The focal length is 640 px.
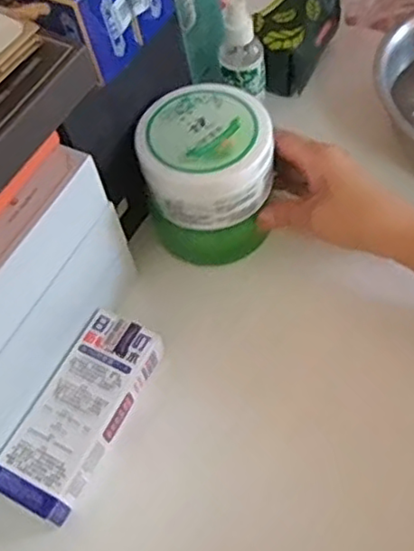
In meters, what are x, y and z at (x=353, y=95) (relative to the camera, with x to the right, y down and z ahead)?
(0.152, -0.187, 0.639)

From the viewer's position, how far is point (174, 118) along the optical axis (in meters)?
0.450

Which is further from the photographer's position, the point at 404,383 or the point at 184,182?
the point at 404,383

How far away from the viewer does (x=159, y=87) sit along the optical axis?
468 mm

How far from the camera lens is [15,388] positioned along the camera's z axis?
17.06 inches

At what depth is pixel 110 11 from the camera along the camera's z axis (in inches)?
14.15

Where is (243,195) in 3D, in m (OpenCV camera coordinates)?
(0.026, -0.057, 0.443)

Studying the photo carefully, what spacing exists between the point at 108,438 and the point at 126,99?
0.758 ft

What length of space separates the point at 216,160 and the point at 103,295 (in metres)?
0.129

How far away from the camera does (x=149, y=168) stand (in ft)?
1.421

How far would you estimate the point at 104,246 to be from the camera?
1.460 feet

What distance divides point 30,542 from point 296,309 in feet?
0.792

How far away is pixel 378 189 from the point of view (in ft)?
1.439

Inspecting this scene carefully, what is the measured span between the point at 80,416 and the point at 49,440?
0.078ft

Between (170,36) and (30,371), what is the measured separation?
0.849 ft

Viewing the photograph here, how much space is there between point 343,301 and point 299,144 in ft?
0.426

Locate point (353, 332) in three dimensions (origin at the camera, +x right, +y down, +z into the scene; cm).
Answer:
(11.4, 4.3, 49.3)

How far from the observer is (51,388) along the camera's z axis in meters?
0.444

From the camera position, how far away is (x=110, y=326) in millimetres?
463
